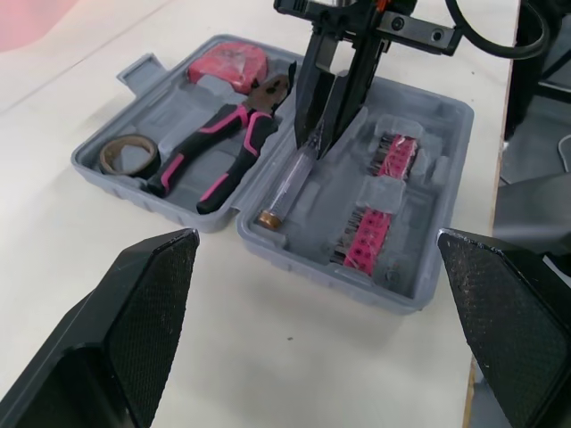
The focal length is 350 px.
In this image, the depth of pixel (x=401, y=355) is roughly 0.187 m.
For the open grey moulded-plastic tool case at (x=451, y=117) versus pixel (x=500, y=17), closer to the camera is the open grey moulded-plastic tool case at (x=451, y=117).
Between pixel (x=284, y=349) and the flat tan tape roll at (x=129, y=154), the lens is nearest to pixel (x=284, y=349).
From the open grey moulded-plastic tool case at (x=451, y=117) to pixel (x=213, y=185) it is 0.204 m.
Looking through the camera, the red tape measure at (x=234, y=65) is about 0.306 m away.
